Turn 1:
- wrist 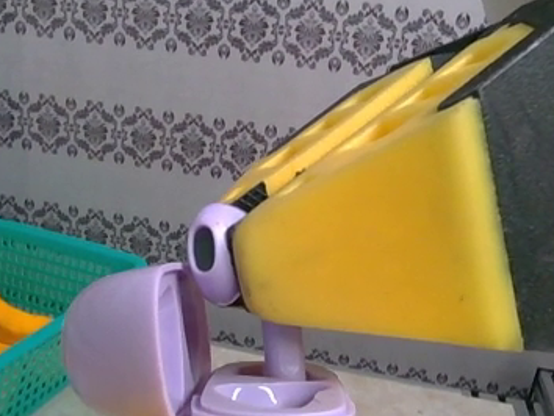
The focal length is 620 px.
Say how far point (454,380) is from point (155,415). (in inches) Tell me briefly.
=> Roughly 28 inches.
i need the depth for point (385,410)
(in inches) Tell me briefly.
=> Approximately 24 inches.
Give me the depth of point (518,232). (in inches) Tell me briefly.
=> Approximately 3 inches.
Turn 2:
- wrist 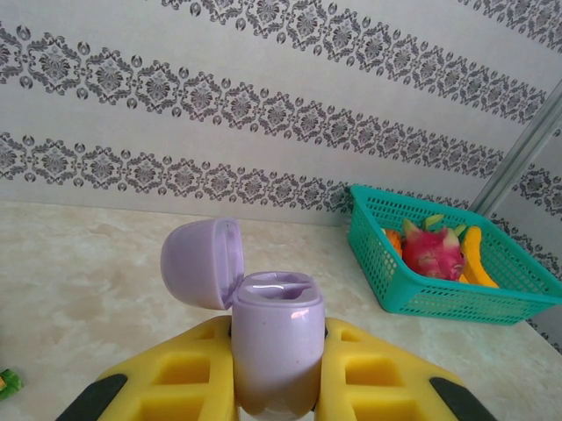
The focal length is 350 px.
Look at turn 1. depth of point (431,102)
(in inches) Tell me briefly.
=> Depth: 4 inches.
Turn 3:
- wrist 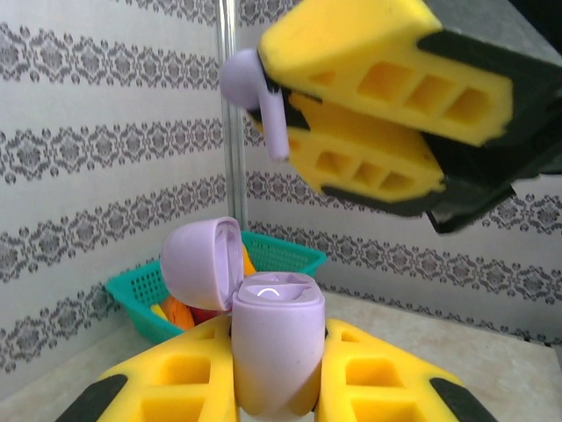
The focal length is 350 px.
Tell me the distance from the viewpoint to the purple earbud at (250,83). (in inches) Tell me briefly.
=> About 3 inches from the camera.
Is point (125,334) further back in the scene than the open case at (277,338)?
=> yes
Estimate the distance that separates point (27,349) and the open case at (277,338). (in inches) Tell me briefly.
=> About 24 inches, straight-line.
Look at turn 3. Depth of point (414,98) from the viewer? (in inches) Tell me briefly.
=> It's 3 inches away.
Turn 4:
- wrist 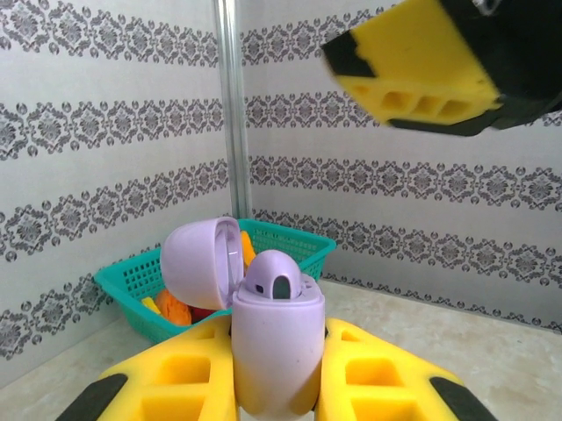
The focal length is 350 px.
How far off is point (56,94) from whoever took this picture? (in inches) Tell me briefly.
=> Maybe 19 inches.
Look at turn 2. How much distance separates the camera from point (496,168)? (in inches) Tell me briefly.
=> Roughly 31 inches.
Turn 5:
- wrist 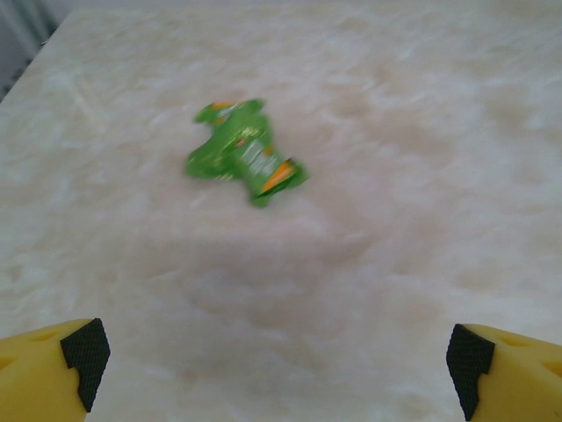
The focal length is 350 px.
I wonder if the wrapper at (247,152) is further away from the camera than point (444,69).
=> no
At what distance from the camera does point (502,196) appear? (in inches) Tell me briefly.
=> Approximately 10 inches.
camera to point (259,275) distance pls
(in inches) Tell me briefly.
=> It's roughly 9 inches from the lens.
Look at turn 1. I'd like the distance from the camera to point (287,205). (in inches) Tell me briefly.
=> Close to 3 inches.
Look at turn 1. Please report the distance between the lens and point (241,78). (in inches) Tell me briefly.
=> It's 27 inches away.
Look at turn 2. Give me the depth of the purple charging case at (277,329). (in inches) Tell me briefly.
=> I'd say 3 inches.
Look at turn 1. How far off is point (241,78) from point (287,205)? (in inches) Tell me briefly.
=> I'd say 24 inches.
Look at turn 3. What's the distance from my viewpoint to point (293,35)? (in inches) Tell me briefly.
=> About 3 inches from the camera.
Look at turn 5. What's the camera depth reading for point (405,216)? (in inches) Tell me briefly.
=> Roughly 10 inches.
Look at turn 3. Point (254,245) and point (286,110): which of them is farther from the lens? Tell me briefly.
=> The more distant is point (254,245).
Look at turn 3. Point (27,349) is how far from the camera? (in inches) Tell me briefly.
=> That's 20 inches.
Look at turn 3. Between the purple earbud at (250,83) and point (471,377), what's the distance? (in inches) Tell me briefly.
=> About 23 inches, straight-line.
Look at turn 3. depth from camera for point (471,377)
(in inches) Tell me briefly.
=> Its depth is about 20 inches.
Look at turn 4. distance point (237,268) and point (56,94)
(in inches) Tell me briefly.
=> Roughly 21 inches.
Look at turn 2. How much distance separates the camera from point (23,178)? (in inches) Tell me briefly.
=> I'd say 19 inches.
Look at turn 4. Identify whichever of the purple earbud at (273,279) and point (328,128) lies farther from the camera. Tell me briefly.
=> Probably point (328,128).
